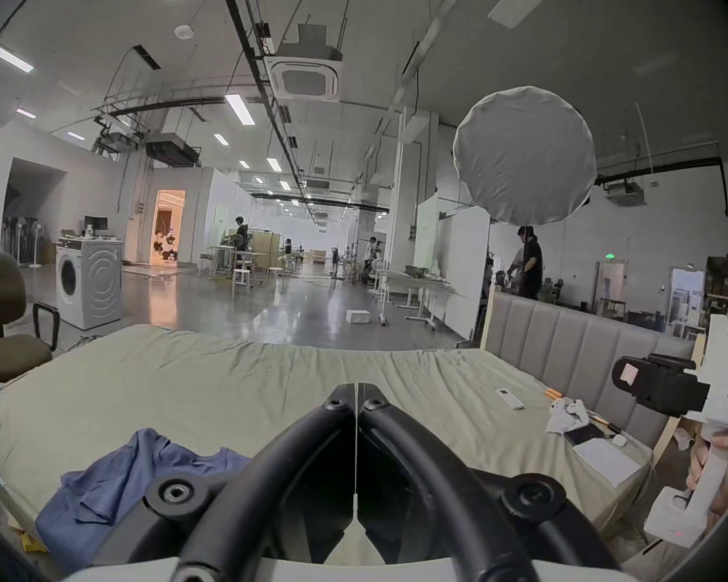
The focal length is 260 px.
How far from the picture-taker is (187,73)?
3.691m

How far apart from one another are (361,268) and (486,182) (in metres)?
6.226

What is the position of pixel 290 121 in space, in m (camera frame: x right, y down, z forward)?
(-2.226, -5.140, 6.541)

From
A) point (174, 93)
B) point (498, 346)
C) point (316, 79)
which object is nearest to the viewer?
point (498, 346)

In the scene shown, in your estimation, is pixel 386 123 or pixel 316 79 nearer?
pixel 316 79

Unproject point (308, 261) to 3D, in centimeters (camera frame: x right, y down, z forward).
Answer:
(-155.4, -81.6, 717.4)

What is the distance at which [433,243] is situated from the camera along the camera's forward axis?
421.5cm

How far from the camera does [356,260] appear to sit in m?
7.386

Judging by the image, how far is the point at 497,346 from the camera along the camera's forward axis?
130.8cm

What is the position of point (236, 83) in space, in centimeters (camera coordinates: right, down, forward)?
(-251.1, -407.6, 360.9)

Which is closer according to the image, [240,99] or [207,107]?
[240,99]

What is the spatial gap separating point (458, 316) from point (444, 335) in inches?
12.43

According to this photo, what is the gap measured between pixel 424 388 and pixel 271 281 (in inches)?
223.23

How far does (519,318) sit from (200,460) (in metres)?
1.377

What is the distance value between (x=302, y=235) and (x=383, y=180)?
9.743 ft

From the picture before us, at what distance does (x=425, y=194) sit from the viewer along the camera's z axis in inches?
241.68

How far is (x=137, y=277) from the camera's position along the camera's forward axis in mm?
4125

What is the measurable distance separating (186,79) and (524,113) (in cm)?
730.2

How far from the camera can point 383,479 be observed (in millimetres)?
77

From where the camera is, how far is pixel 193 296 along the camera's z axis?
147.09 inches

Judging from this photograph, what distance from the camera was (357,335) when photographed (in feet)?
10.171

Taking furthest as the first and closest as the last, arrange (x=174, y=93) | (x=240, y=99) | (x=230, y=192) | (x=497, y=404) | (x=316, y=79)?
(x=230, y=192), (x=174, y=93), (x=240, y=99), (x=316, y=79), (x=497, y=404)

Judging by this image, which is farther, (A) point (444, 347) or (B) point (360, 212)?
(B) point (360, 212)
